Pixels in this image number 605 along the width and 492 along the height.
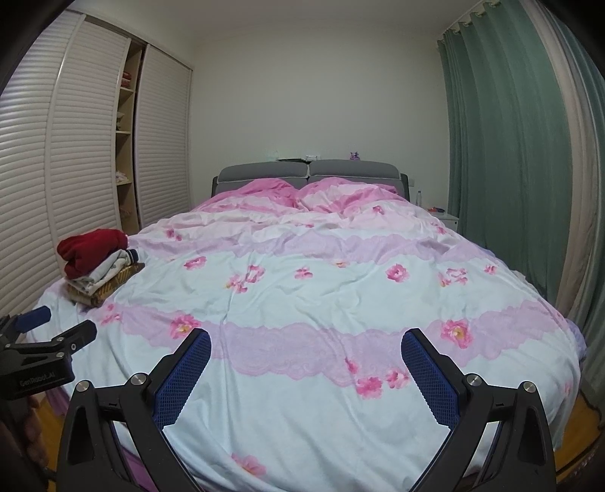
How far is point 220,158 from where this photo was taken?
228.8 cm

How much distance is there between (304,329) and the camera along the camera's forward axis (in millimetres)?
426

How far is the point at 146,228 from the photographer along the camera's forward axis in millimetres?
1008

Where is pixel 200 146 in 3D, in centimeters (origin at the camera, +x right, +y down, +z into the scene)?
(-120.4, -131.2, 224.3)

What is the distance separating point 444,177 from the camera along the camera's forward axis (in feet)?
7.014

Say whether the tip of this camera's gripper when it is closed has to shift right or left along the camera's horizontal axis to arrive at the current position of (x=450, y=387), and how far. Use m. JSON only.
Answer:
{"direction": "right", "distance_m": 0.051}

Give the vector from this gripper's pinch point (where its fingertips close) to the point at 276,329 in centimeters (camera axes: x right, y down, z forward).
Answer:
(-5.6, 9.4, 29.9)

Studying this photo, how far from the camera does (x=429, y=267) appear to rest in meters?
0.593

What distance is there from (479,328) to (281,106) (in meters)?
2.534

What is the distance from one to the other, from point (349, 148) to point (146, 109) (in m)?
2.041

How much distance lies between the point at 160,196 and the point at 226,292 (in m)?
1.906

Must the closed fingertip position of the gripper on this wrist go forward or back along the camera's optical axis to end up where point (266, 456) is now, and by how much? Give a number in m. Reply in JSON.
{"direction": "forward", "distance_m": 0.072}

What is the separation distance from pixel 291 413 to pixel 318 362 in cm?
10.6

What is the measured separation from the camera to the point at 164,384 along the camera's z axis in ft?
0.208

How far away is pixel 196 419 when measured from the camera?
230 millimetres

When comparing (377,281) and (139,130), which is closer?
(377,281)

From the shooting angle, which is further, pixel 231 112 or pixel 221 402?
pixel 231 112

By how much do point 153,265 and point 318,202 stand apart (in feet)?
2.909

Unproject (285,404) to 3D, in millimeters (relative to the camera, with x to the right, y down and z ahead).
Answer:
(-27, 198, 278)

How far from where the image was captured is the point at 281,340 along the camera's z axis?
401mm

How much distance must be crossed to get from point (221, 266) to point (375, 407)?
52.9 centimetres

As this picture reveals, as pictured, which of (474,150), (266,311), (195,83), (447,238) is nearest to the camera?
(266,311)

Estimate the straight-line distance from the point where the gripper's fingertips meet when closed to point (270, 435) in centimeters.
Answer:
21.2

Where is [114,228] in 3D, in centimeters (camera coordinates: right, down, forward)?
(-144.9, -24.9, 131.5)

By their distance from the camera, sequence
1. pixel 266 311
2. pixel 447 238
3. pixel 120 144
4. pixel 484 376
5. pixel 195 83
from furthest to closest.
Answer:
pixel 195 83
pixel 120 144
pixel 447 238
pixel 266 311
pixel 484 376

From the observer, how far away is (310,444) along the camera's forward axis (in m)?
0.218

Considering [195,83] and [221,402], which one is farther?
[195,83]
